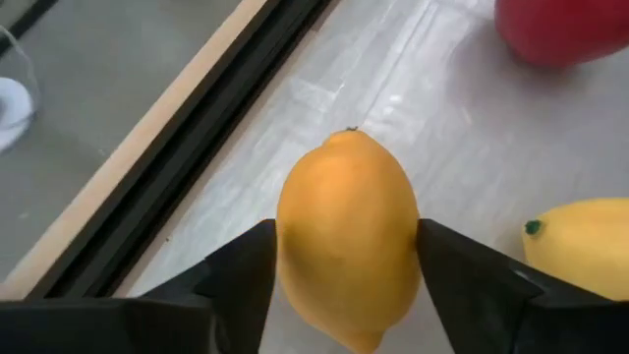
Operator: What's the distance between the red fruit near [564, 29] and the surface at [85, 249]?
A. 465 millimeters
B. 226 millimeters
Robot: B.
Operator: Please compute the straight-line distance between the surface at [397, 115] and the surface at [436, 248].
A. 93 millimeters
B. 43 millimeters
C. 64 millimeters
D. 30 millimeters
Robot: A.
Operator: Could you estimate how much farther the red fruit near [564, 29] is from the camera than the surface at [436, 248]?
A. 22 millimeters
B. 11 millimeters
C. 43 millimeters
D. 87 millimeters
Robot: C.
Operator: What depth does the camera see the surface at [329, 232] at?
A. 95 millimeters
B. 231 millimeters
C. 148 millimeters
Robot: A.
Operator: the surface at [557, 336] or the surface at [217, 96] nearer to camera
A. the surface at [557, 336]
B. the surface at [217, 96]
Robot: A.
